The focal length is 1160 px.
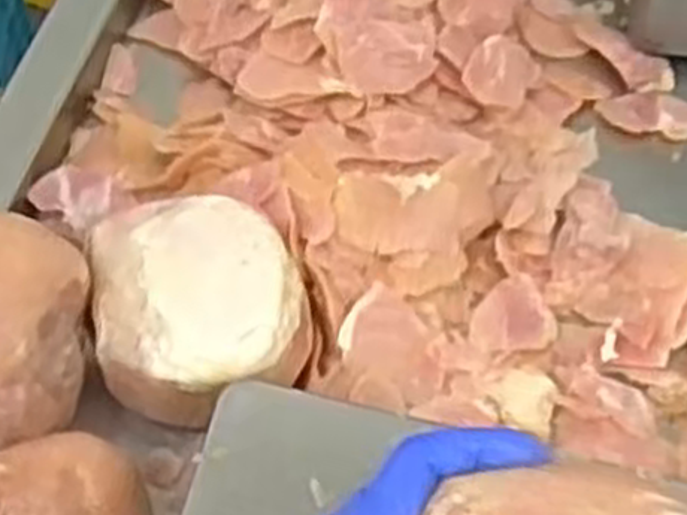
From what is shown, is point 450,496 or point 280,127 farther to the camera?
point 280,127

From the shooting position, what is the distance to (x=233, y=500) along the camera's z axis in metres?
0.479

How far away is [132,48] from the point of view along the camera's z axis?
76.5 centimetres

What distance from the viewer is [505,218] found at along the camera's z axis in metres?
0.689

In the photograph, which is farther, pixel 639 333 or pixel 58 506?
pixel 639 333

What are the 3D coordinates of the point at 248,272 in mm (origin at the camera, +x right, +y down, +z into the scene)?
(-49, 8, 595)

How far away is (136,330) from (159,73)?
25.2 centimetres

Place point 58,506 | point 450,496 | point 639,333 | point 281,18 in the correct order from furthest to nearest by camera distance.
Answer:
1. point 281,18
2. point 639,333
3. point 58,506
4. point 450,496

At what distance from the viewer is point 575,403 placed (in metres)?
0.634

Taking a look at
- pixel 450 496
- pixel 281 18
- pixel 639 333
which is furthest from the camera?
pixel 281 18

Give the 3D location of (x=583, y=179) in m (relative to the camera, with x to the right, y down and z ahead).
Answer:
(0.143, -0.048, 0.724)

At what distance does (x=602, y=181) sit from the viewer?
0.726 metres

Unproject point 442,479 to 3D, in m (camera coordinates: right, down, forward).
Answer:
(0.033, 0.077, 0.413)

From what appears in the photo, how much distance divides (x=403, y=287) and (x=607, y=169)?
17.0 cm

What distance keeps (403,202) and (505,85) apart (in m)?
0.117

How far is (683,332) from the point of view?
0.658 m

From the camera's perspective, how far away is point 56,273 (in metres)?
0.541

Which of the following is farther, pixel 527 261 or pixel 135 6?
pixel 135 6

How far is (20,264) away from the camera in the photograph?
0.530m

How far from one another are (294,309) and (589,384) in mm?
166

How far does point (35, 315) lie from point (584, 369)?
299 mm

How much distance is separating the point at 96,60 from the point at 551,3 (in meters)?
0.309

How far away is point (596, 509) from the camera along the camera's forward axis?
15.54 inches
